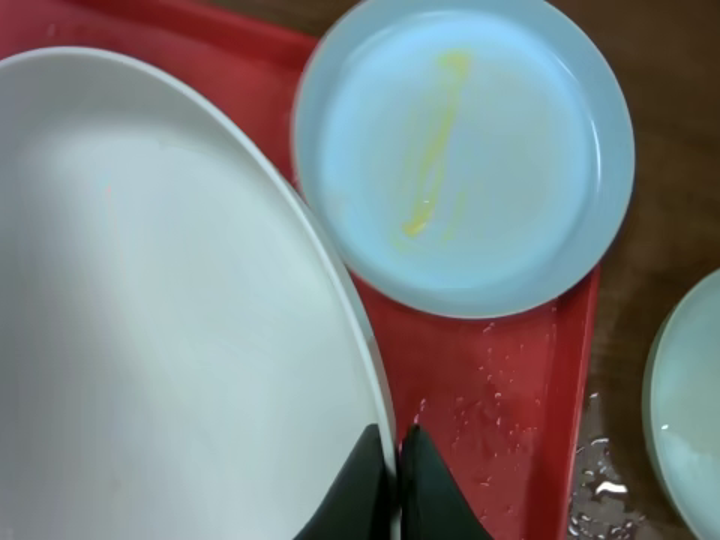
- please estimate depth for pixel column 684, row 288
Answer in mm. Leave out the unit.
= 286
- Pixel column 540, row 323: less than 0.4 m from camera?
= yes
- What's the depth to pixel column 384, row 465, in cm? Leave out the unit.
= 7.7
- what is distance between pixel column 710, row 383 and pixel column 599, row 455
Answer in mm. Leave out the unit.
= 83
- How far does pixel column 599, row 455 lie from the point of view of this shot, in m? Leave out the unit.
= 0.257
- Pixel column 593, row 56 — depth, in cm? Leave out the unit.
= 27.2
